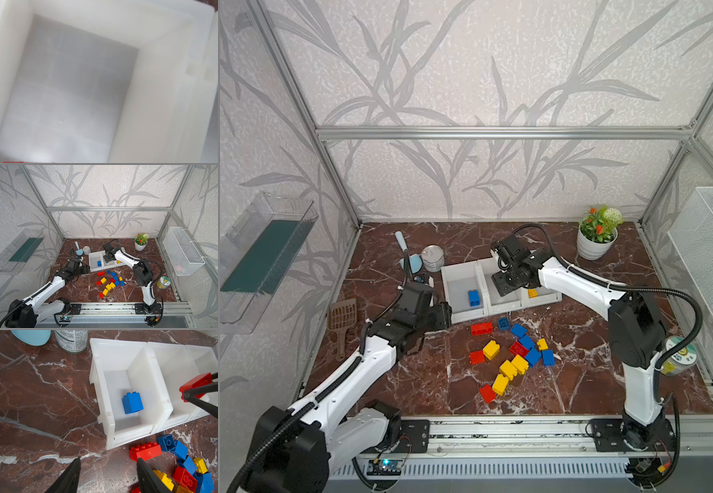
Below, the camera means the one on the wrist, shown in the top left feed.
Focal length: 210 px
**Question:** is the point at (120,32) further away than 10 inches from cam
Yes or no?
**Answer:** no

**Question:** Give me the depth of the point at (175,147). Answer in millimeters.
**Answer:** The depth is 120 millimeters.

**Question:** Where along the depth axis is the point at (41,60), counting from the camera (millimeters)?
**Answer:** It's 176 millimeters away.

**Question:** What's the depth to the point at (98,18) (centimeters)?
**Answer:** The point at (98,18) sits about 15.2 centimeters away.

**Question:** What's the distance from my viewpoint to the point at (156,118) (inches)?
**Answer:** It's about 5.1 inches away.

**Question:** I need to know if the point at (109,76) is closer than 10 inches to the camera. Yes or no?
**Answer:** yes

